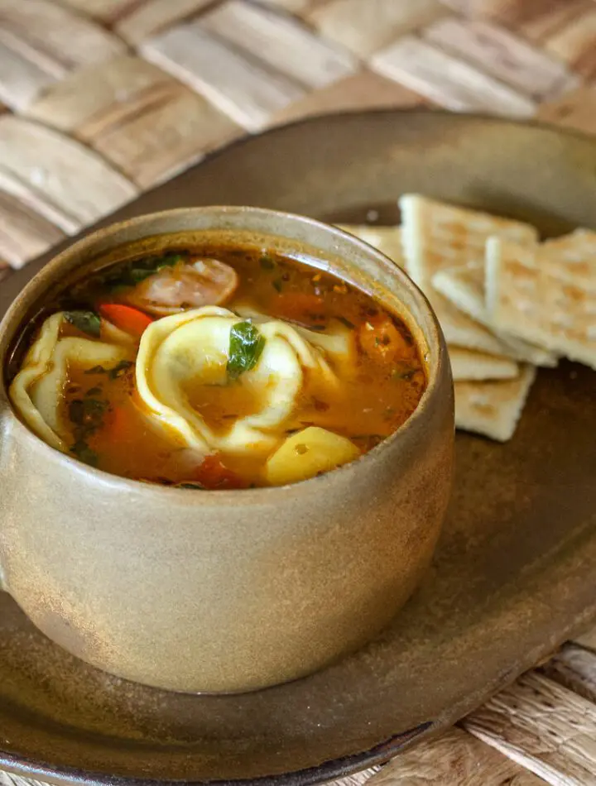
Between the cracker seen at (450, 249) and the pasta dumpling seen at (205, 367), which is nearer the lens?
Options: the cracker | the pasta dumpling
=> the pasta dumpling
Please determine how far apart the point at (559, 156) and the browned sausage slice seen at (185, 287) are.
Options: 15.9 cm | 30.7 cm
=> 15.9 cm
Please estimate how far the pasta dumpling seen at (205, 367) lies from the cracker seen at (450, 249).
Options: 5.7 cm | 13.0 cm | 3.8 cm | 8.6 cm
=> 13.0 cm
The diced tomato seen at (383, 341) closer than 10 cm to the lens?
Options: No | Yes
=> No
